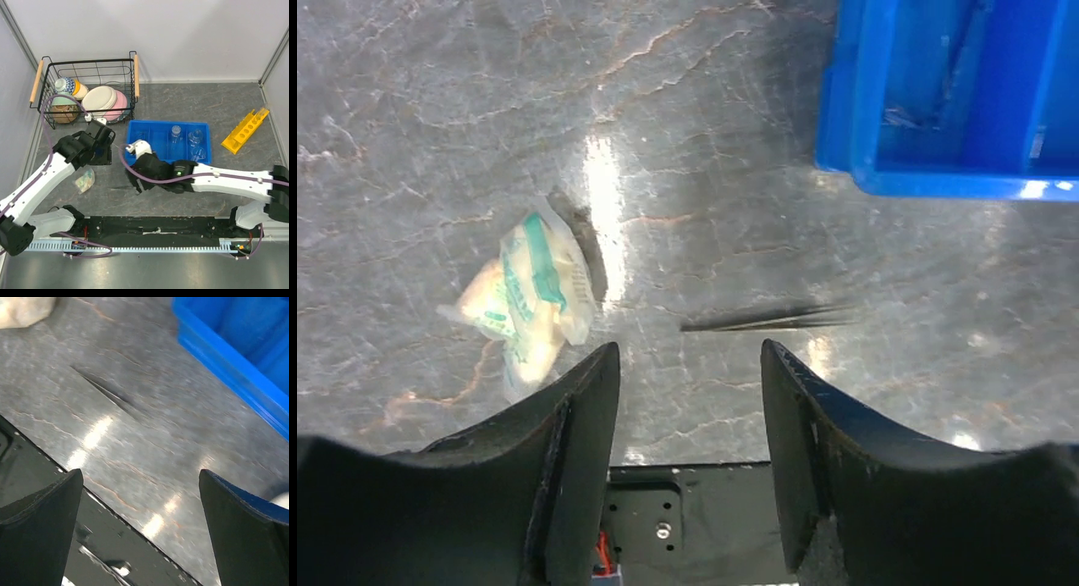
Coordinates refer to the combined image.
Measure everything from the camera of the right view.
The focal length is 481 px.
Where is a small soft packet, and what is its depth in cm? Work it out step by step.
Position in the image: (523, 307)
Edge pixels: (504, 282), (586, 266)
Apparent span = √((586 − 504)² + (282 − 266)²) = 84 px
True span ≈ 4.5 cm
Distance from the camera = focal length × true span / apparent span = 481 × 4.5 / 84 = 25.8 cm
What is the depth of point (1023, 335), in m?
0.323
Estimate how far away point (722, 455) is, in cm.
34.9
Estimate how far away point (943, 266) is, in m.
0.306
